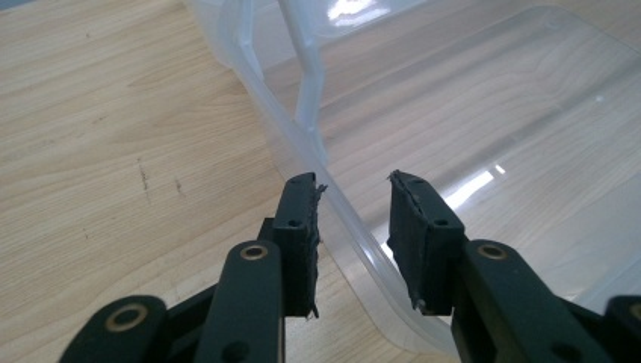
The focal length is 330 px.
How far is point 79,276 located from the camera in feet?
0.647

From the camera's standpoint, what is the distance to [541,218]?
0.202 m

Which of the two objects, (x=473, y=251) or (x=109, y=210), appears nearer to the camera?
(x=473, y=251)

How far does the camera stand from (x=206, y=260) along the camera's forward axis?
19.9 cm

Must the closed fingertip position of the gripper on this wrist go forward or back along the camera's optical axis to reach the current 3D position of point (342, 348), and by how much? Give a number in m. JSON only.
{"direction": "forward", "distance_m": 0.058}

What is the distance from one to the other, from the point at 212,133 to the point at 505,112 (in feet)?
0.724

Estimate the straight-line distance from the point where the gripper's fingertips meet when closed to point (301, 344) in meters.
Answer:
0.101

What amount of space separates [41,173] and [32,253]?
0.205ft

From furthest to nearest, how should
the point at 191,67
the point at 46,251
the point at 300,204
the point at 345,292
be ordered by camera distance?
the point at 191,67 > the point at 46,251 > the point at 345,292 > the point at 300,204

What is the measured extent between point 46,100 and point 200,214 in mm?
183

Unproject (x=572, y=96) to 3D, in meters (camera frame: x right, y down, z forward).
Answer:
(0.193, -0.065, 0.250)

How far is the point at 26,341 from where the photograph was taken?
0.593 feet

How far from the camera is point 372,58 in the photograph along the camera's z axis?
28.1cm

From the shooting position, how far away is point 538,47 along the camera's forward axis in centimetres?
27.9

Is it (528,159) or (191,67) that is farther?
(191,67)

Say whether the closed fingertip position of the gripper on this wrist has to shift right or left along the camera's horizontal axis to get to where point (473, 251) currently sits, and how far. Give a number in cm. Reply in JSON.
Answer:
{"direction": "right", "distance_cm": 2.4}

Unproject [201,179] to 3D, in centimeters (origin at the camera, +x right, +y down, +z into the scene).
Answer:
(-8.3, -0.1, 22.8)

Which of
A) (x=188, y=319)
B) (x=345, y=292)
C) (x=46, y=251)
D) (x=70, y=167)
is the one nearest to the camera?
(x=188, y=319)

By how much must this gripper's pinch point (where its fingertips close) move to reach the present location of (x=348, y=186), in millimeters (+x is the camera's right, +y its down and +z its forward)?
(9, -4, 106)

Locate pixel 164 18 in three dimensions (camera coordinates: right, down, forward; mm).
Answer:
(-155, -160, 320)

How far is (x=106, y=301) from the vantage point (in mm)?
189

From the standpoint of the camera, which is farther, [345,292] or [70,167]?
[70,167]

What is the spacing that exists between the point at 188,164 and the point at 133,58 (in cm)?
13.6

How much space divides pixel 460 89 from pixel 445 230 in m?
0.217

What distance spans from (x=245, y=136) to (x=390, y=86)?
121mm

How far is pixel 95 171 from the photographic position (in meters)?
0.235

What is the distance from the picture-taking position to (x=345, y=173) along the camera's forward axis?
0.225 m
